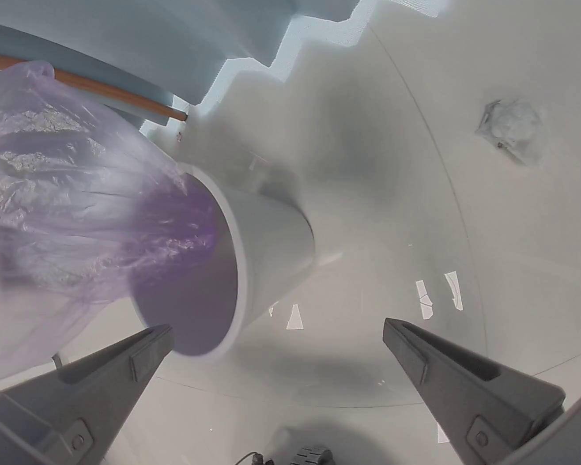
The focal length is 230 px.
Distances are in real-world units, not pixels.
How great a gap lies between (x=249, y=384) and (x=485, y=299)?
0.516m

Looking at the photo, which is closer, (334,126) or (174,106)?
(334,126)

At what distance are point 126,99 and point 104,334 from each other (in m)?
1.053

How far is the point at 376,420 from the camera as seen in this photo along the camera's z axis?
14.28 inches

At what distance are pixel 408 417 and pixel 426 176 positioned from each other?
0.428m

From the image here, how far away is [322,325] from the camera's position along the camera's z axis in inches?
16.16

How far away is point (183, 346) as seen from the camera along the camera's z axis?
0.242 m

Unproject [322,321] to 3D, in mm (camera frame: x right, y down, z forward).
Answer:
(60, 163, 410)

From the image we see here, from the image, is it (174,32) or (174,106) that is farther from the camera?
(174,106)

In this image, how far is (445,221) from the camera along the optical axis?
1.039 feet

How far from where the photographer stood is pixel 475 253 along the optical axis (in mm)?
298

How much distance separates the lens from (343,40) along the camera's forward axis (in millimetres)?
365

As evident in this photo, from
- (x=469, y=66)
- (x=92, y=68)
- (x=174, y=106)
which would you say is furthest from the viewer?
(x=174, y=106)

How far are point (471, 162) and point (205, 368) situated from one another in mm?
749

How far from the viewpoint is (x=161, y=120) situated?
0.534m

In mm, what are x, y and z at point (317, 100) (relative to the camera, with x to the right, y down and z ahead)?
(53, -250, 399)

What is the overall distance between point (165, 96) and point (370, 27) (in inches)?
20.46

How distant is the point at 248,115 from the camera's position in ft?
1.538

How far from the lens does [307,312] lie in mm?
423

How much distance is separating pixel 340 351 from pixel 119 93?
0.701 metres

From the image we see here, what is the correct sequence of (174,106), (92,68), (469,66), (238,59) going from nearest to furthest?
(469,66) → (92,68) → (238,59) → (174,106)

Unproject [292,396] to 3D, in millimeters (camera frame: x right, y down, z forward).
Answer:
(5, 354, 443)
